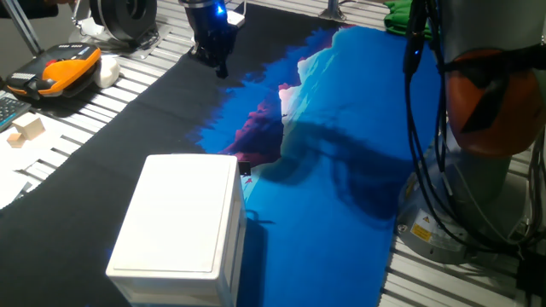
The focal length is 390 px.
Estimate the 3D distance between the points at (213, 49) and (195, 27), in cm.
5.7
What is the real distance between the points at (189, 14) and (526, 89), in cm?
54.0
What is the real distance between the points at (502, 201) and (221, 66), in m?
0.57
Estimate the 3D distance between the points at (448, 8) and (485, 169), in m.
0.22
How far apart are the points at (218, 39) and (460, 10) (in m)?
0.45
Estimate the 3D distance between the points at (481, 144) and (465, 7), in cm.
17.2
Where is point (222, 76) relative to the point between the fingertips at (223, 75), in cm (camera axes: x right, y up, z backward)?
0.0, -0.5, 1.4
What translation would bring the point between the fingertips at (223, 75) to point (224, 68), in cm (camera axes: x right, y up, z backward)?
0.5, 1.2, 1.3
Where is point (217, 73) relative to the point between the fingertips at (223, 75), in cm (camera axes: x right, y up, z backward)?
-0.8, -0.1, 2.4
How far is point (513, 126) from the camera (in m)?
0.47
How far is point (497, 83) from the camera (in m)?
0.47
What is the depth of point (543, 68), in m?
0.45
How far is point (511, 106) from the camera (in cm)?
46.7
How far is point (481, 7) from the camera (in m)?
0.45
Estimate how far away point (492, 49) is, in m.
0.46
